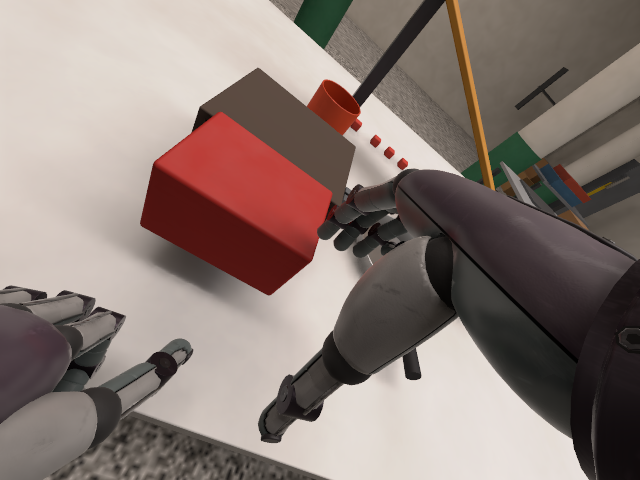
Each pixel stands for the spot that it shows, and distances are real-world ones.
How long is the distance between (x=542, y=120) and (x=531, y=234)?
4258 mm

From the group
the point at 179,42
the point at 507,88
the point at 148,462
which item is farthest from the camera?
the point at 507,88

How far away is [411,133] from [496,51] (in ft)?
23.363

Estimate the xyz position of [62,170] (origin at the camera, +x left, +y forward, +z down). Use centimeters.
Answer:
(29.3, 30.8, -7.9)

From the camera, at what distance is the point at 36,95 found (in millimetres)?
335

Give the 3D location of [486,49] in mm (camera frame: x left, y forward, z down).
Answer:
(-3741, 6088, -4280)

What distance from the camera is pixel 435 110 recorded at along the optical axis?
642.9cm

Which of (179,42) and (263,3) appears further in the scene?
(263,3)

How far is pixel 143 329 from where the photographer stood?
276mm

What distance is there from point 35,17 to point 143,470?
3.645 ft

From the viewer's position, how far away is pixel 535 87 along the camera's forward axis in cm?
637.7

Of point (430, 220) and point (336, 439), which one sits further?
point (336, 439)

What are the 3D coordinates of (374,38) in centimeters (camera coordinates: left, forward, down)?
(-128.1, 637.0, -473.6)

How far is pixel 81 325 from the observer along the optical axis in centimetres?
12.9

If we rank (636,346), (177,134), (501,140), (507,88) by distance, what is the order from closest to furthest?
(636,346) → (177,134) → (507,88) → (501,140)

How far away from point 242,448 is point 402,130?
1.168m

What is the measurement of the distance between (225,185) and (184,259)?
155mm

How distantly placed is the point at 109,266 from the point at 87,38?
1.307ft

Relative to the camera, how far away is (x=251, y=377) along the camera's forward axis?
311 millimetres

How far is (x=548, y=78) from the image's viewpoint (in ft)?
20.384

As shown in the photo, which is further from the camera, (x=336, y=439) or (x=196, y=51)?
(x=196, y=51)

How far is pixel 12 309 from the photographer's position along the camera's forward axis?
0.346 feet

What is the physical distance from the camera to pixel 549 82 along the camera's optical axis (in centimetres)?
578.7
